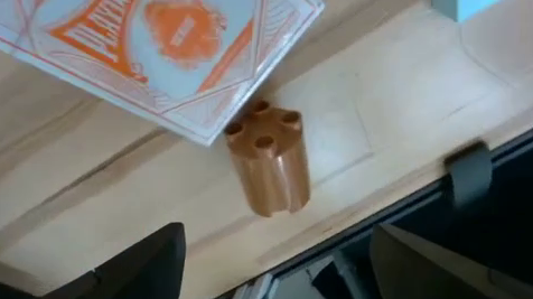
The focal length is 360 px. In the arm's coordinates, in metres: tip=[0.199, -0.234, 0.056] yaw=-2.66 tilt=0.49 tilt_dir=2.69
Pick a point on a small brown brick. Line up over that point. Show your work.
Small brown brick: at (267, 175)
Spot straight below the gripper: (238, 148)
Gap right in the image: about 0.009 m
Gap up in the image: about -0.010 m
Image right, in the arm's axes = (cos(yaw), sin(yaw)) = (cos(-2.66), sin(-2.66)) = (-0.886, -0.463)
Image up, in the arm's axes = (-sin(yaw), cos(yaw)) = (0.463, -0.886)
Move = gap right * image right + gap up * image up = 0.009 * (-0.886, -0.463) + (-0.010) * (0.463, -0.886) = (-0.013, 0.005) m
Target = tip + move = (0.199, -0.234) + (-0.013, 0.005) = (0.186, -0.229) m
Length of the move = sqrt((-0.013)^2 + 0.005^2) = 0.014 m
Lined up before the move (within 0.02 m)? 0.014 < 0.02, so yes
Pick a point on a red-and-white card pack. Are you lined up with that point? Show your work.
Red-and-white card pack: at (125, 41)
Spot straight below the gripper: (238, 148)
Gap right in the image: about -0.033 m
Gap up in the image: about 0.045 m
Image right, in the arm's axes = (cos(yaw), sin(yaw)) = (cos(-2.66), sin(-2.66)) = (-0.886, -0.463)
Image up, in the arm's axes = (-sin(yaw), cos(yaw)) = (0.463, -0.886)
Move = gap right * image right + gap up * image up = -0.033 * (-0.886, -0.463) + 0.045 * (0.463, -0.886) = (0.050, -0.025) m
Target = tip + move = (0.199, -0.234) + (0.050, -0.025) = (0.249, -0.259) m
Length of the move = sqrt(0.050^2 + (-0.025)^2) = 0.056 m
Lined up (within 0.02 m)? 0.056 >= 0.02, so no
